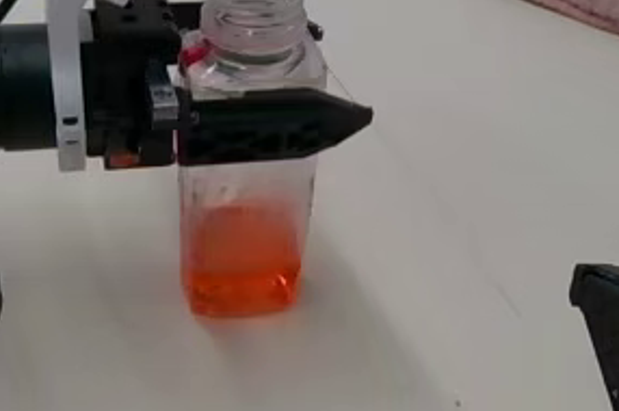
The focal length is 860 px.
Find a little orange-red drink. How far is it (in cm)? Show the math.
Pixel: (239, 267)
Edges: (182, 258), (299, 258)
Apparent size = 299 − 182 = 117 px
Physical size ≈ 5.1 cm
Distance = focal length × physical size ÷ apparent size = 860 × 5.1 ÷ 117 = 37.5 cm
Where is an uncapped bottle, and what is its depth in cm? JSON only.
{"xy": [249, 174], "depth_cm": 33.3}
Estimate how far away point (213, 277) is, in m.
0.373
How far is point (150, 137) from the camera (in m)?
0.305
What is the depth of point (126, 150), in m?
0.316
